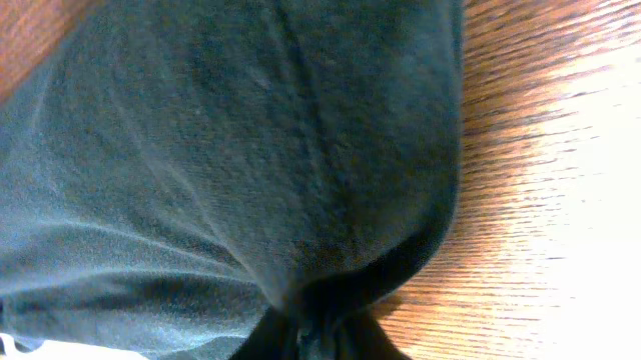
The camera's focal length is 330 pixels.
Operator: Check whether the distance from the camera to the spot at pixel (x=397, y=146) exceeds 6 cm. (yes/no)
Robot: yes
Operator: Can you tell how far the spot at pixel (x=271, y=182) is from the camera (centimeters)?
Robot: 8.6 cm
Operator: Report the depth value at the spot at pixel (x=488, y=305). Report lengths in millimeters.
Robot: 85 mm
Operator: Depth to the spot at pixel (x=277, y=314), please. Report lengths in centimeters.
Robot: 7.0 cm
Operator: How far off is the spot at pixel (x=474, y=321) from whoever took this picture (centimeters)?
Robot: 8.9 cm
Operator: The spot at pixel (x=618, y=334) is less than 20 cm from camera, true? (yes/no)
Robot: yes
